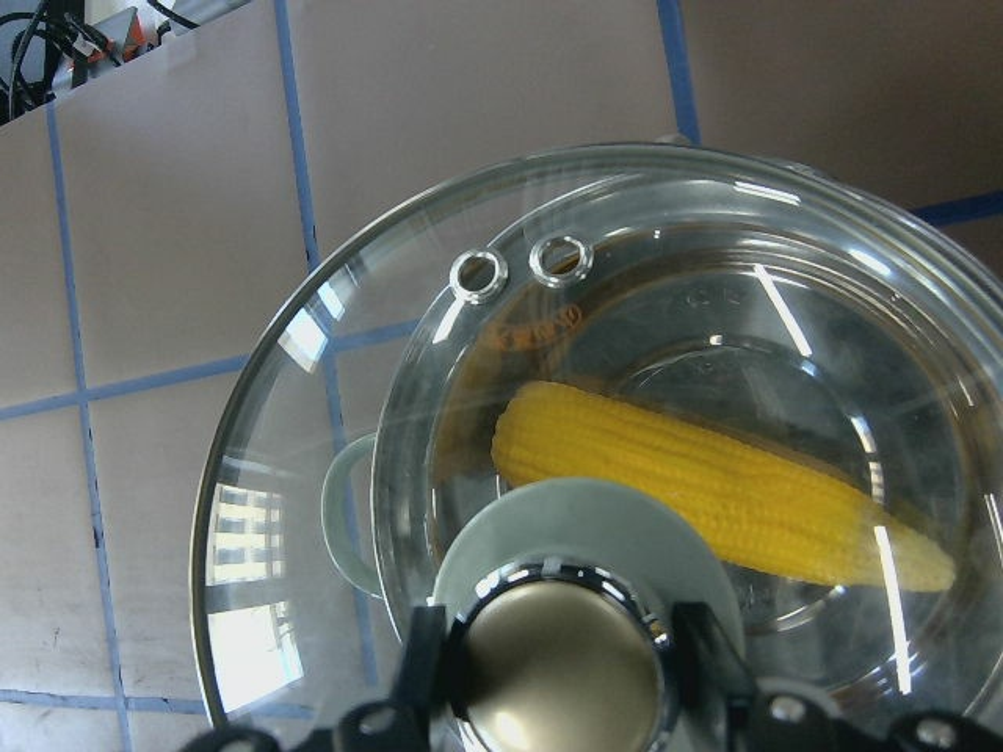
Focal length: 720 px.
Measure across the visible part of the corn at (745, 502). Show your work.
Physical size ≈ 13.8 cm
Edge pixels: (495, 426), (954, 566)
Size in pixels = √((954 - 495)² + (566 - 426)²) = 480 px
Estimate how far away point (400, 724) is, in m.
0.109
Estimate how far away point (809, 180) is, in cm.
17.5
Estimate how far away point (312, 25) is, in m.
0.467
